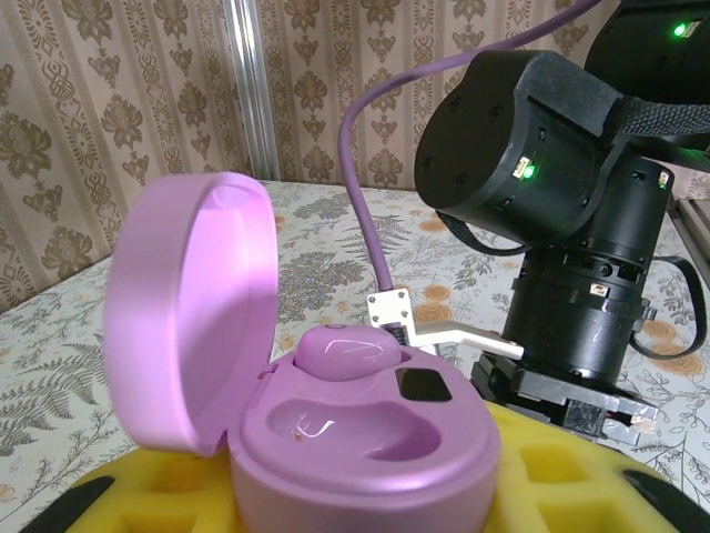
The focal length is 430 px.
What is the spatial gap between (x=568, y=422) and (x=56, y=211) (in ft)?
1.960

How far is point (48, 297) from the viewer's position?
0.499 m

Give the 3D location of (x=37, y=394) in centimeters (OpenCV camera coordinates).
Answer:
(-26.9, 10.7, 35.8)

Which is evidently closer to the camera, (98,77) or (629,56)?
(629,56)

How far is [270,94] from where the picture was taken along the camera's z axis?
82.6 cm

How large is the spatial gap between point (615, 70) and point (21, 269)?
605mm

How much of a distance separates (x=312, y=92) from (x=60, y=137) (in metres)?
0.421

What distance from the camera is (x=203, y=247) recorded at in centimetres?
7.5

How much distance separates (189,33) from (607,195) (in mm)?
710

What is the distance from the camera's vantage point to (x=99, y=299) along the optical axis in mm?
490

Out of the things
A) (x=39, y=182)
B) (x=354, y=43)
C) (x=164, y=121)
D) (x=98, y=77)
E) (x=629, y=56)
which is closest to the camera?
(x=629, y=56)

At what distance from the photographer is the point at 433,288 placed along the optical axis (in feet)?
1.535

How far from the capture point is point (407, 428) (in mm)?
64

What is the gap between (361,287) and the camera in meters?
0.479

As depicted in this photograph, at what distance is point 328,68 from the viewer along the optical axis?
76.0 cm

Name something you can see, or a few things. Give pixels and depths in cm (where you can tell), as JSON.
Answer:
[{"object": "open purple charging case", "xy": [367, 428], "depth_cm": 6.6}, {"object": "lid", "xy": [188, 310]}]

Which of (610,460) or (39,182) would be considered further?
(39,182)

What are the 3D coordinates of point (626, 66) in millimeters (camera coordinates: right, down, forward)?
(122, -92, 195)
